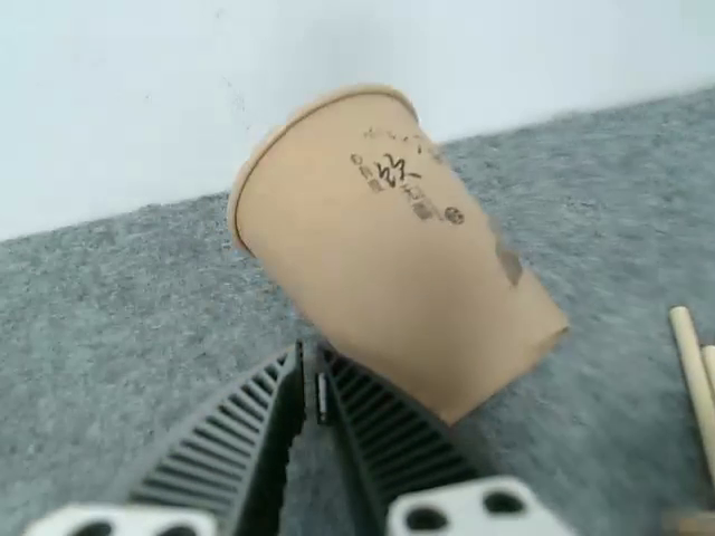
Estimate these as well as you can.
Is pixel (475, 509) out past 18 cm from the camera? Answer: no
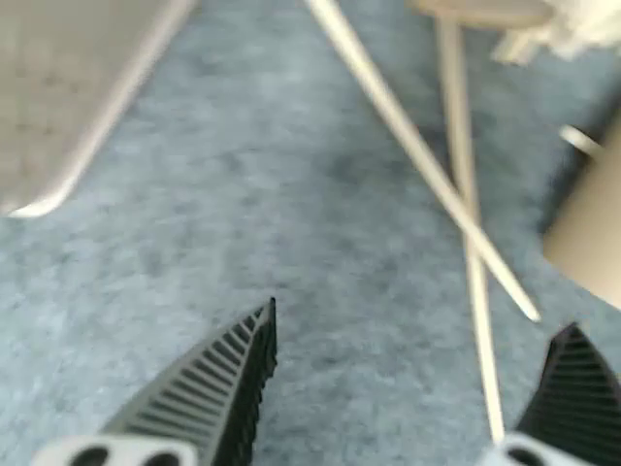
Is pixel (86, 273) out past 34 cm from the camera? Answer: no
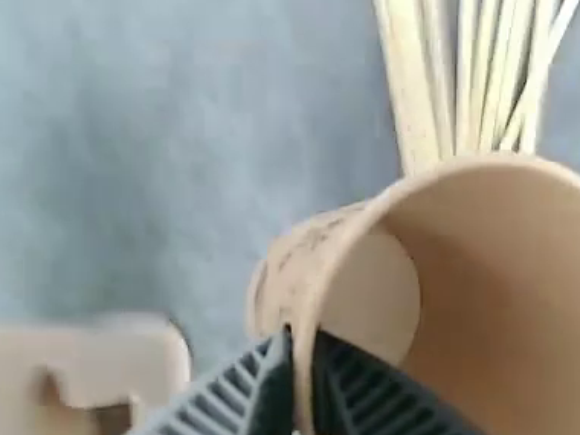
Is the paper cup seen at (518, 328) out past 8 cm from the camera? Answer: yes
